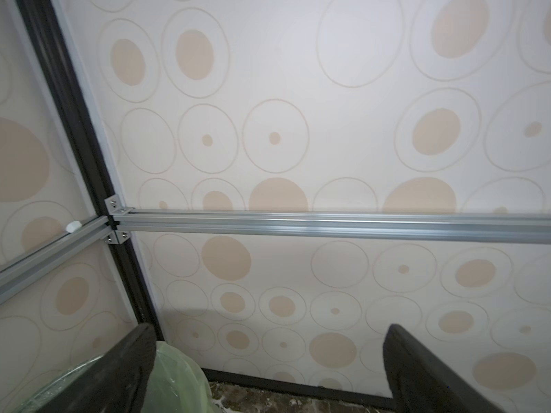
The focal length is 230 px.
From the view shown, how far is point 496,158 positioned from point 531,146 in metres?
0.04

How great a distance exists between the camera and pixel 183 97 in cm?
35.5

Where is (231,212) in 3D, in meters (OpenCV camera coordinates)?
(-0.079, 0.011, 0.411)

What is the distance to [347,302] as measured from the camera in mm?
473

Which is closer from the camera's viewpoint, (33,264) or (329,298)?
(33,264)

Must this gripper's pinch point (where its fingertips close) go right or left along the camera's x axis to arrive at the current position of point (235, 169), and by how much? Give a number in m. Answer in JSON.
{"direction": "left", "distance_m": 0.064}

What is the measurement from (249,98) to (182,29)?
12.5 cm

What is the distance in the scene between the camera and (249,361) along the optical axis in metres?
0.58

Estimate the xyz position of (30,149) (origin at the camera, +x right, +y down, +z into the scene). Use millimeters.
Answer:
(-363, -79, 330)

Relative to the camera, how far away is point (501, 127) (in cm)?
31.1

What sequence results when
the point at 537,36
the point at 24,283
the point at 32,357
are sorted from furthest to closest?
the point at 32,357
the point at 24,283
the point at 537,36

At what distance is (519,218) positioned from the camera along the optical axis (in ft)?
1.10

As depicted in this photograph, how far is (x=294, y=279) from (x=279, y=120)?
0.29 metres

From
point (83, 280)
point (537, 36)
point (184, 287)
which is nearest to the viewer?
point (537, 36)

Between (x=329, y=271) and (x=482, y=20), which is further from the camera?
(x=329, y=271)

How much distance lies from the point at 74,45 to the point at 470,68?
1.839 ft

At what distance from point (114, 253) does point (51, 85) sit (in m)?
0.29

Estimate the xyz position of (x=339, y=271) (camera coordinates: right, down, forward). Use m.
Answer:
(0.121, 0.117, 0.446)

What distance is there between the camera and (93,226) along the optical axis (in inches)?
15.55

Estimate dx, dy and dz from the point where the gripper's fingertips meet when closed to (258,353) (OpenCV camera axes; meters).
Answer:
(-0.039, 0.289, 0.475)

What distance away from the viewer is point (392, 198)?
0.37 meters

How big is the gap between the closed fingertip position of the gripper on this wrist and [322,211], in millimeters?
316

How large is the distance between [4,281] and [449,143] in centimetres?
60.6

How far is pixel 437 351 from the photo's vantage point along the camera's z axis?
487 millimetres

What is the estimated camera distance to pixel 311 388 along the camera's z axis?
0.56 metres

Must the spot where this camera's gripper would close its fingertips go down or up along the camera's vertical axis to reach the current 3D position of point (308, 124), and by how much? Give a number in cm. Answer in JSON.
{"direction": "up", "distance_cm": 16.4}
